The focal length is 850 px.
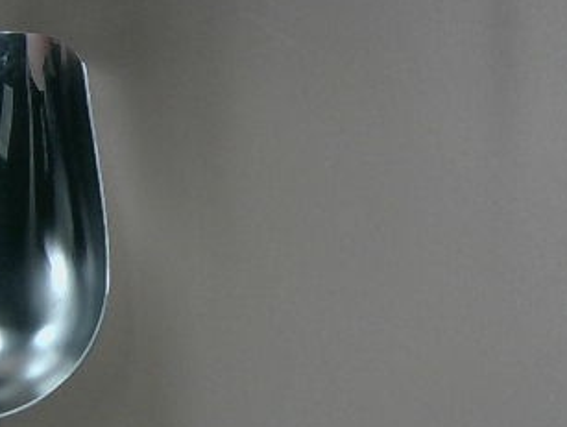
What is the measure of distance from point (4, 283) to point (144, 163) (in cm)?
7.2

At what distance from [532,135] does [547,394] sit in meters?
0.113

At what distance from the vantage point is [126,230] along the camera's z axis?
36.4 centimetres

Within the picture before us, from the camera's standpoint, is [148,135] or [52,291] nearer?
[52,291]

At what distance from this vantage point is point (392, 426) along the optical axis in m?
0.369

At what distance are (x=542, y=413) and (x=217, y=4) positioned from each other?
0.223 m

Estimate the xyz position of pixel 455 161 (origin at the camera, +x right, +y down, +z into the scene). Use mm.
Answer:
(73, -22, 358)

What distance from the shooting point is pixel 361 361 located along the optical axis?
1.202 feet

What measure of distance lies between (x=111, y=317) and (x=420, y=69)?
0.166 metres

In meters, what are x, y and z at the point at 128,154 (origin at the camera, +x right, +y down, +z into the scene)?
(-0.064, -0.025, 0.361)

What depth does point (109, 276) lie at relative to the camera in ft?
1.201

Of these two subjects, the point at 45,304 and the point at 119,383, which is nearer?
the point at 45,304

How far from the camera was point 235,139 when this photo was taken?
35.9 cm

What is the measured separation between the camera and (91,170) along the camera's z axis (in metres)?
0.349

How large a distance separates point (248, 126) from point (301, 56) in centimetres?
3.7

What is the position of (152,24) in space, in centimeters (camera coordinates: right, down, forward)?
(-5.4, -7.8, 35.6)

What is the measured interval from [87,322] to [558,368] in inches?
7.80

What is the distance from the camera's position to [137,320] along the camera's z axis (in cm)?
36.7

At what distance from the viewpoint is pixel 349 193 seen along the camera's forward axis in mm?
360

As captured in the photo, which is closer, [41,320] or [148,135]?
[41,320]

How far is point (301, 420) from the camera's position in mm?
369
